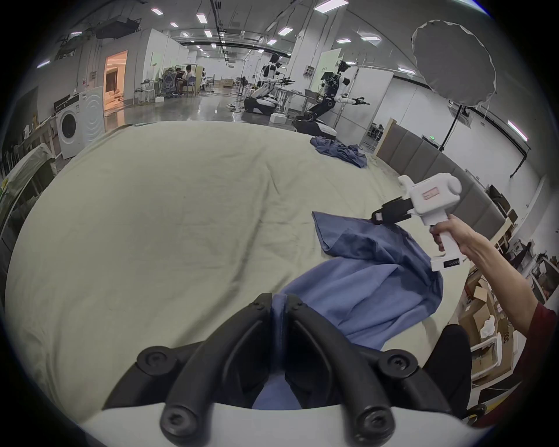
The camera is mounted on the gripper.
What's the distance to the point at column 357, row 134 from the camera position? The point at column 357, row 134 sits about 251.8 cm away.
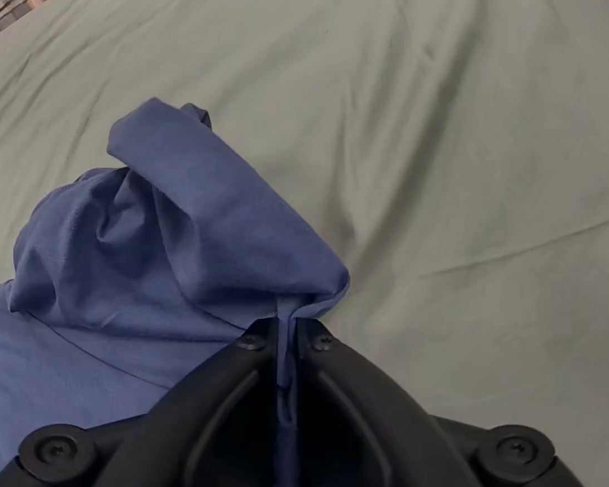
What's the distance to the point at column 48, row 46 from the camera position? The point at column 48, row 46 sits about 28.4 cm away.
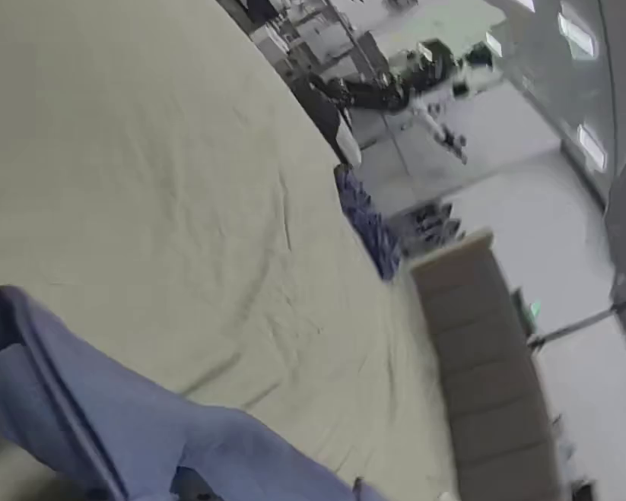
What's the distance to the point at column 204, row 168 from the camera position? The point at column 204, row 168 sits about 44.5 cm away.
